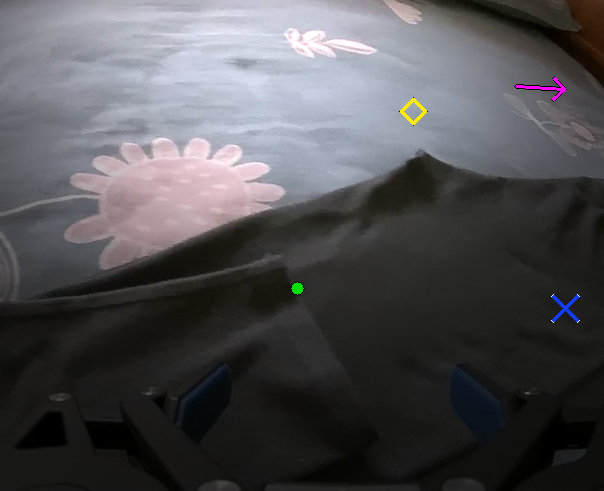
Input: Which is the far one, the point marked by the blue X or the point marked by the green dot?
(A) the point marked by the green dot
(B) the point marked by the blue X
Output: B
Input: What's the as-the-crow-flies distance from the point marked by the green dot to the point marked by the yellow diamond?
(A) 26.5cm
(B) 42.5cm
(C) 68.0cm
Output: A
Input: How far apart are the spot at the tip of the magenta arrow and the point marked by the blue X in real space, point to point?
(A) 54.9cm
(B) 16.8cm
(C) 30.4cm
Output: A
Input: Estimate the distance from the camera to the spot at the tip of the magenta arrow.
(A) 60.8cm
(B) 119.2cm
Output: A
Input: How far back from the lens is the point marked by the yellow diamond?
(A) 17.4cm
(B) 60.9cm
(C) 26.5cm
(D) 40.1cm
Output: D
